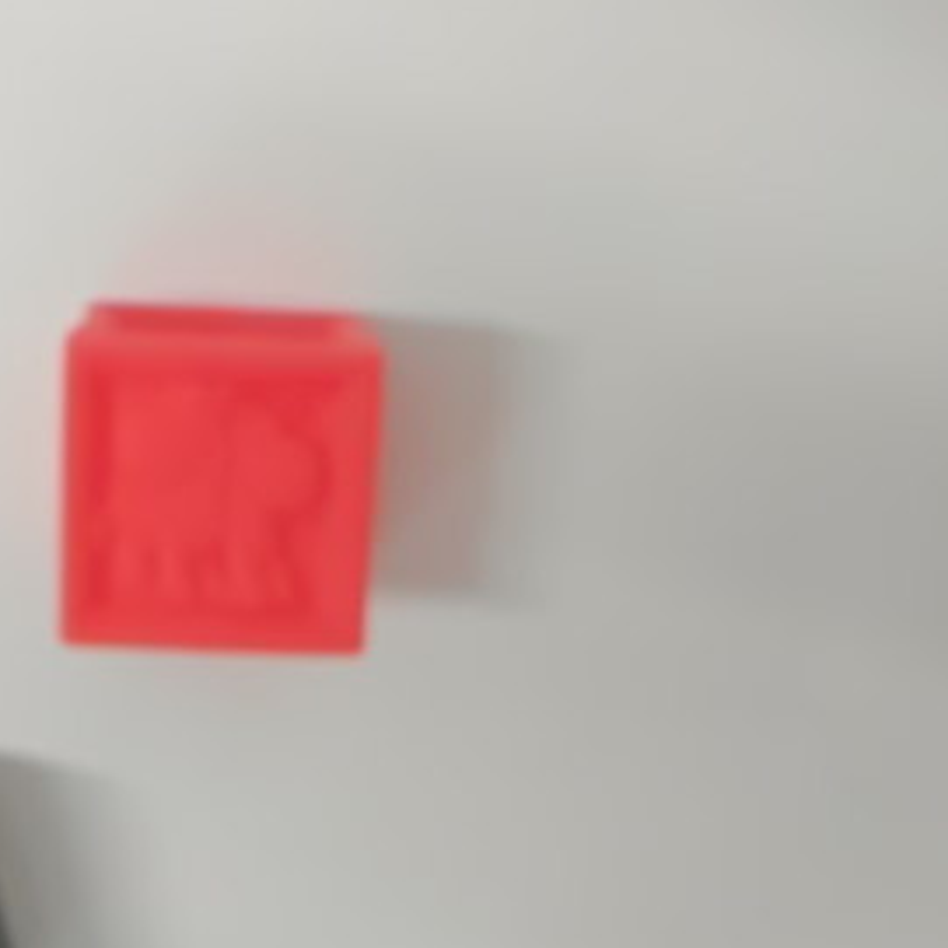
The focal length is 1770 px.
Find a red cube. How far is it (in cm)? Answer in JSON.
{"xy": [222, 425], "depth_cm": 29.9}
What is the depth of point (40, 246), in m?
0.341
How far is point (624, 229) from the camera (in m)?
0.339
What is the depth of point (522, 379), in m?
0.347
